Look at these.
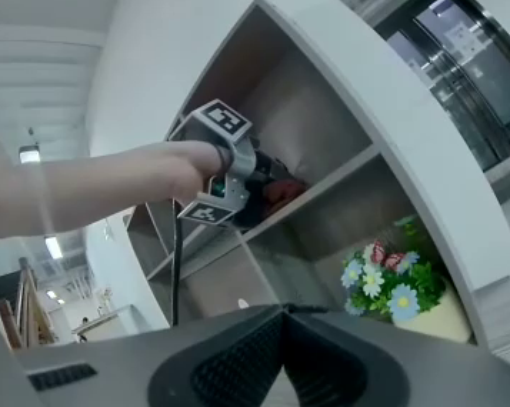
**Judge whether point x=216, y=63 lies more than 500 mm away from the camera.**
no

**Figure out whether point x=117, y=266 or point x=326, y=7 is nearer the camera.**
point x=326, y=7

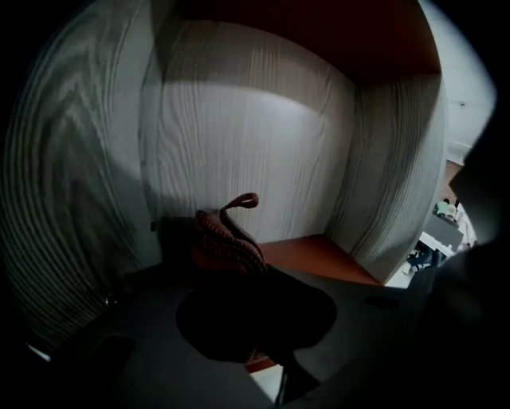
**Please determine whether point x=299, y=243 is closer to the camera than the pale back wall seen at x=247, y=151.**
no

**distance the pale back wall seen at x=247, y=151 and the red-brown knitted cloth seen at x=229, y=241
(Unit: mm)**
88 mm

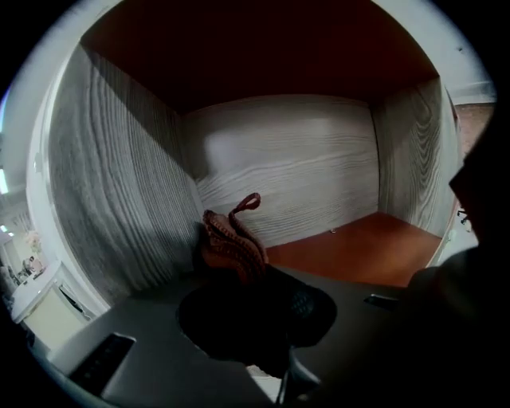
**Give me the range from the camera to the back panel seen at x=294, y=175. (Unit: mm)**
156 mm

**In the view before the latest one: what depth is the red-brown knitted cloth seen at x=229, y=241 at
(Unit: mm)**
93 mm

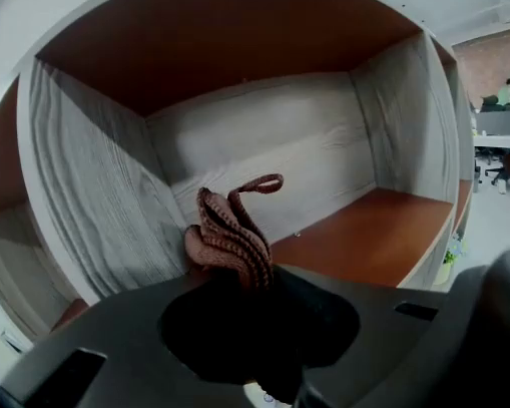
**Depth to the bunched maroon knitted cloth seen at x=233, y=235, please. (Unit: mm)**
98 mm

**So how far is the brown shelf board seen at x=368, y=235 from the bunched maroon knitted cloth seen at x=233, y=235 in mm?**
156 mm

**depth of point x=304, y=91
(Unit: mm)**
163 mm

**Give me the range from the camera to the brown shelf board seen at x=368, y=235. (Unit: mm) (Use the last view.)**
152 mm

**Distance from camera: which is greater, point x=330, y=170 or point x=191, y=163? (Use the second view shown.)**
point x=330, y=170

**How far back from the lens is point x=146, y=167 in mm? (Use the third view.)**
68 mm

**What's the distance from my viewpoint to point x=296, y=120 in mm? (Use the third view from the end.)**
118 mm

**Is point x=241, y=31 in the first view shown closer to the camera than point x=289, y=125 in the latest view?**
no

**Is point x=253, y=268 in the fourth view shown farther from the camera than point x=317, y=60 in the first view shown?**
no

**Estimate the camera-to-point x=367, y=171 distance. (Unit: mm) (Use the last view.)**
214 mm

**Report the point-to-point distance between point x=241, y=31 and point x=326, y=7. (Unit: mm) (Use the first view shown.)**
183 mm

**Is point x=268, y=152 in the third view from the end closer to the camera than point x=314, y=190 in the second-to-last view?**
yes

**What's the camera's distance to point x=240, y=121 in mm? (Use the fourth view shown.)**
162 mm

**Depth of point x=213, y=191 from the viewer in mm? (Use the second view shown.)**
123 mm

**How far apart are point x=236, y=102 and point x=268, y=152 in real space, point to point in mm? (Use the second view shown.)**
62 mm

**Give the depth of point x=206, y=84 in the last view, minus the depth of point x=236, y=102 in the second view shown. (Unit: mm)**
31 mm

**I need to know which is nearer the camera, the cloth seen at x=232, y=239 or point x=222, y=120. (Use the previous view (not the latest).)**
the cloth seen at x=232, y=239

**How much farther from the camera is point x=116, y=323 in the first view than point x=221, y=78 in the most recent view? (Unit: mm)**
1270 mm

